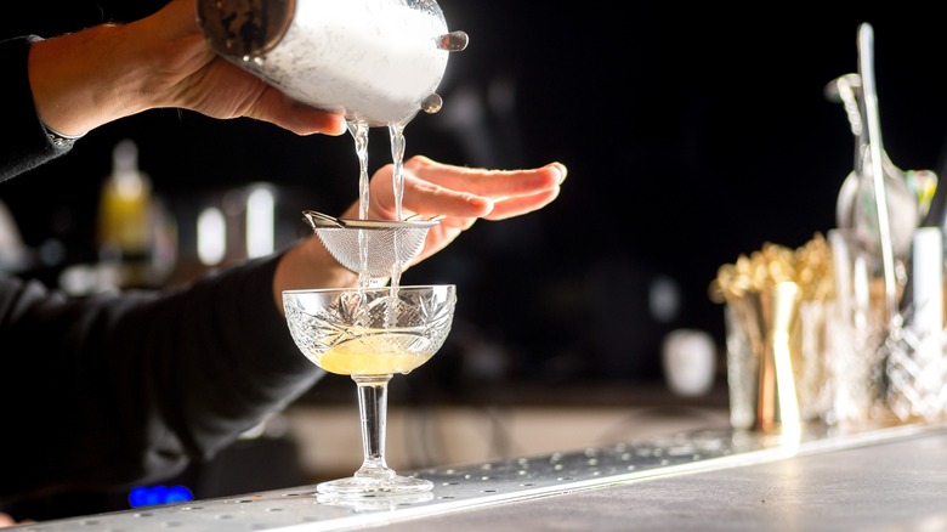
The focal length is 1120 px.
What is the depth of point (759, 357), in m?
1.374
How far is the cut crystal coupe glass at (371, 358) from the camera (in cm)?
83.6
